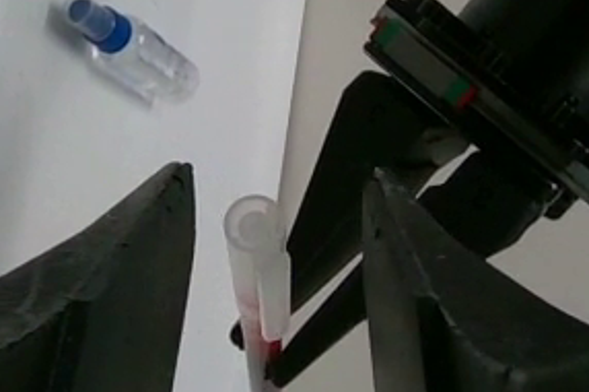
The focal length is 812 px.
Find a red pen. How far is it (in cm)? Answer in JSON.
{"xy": [258, 312], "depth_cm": 18.5}
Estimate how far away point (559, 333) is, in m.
0.074
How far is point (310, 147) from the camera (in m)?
0.824
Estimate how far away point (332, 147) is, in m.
0.208
